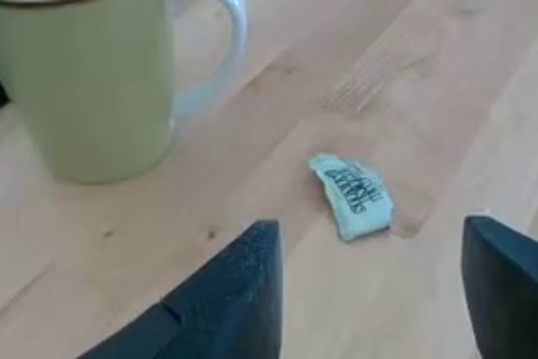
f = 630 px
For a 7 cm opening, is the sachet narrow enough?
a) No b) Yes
b)

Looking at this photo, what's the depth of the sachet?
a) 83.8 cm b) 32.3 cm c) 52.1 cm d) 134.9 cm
b)

